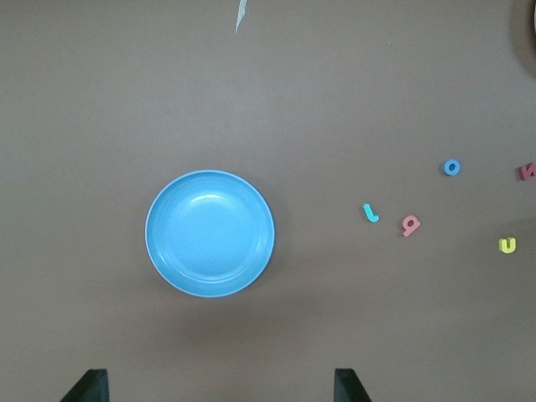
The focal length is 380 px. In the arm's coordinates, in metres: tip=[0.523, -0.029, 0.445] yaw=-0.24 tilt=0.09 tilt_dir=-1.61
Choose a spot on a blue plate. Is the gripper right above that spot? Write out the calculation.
Blue plate: pixel (209, 227)
Spot straight below the gripper: (234, 221)
Offset right in the picture ≈ -0.039 m
Offset up in the picture ≈ -0.009 m
Picture right, in the arm's axes = (cos(yaw), sin(yaw)) = (cos(-0.24), sin(-0.24)) = (0.971, -0.238)
Picture up, in the arm's axes = (-sin(yaw), cos(yaw)) = (0.238, 0.971)
Move = offset right × picture right + offset up × picture up = -0.039 × (0.971, -0.238) + (-0.009) × (0.238, 0.971) = (-0.040, 0.001) m
Target = tip + move = (0.523, -0.029) + (-0.040, 0.001) = (0.483, -0.028) m
Length of the move = √((-0.040)² + 0.001²) = 0.040 m
Lined up (within 0.02 m)? 0.040 ≥ 0.02, so no
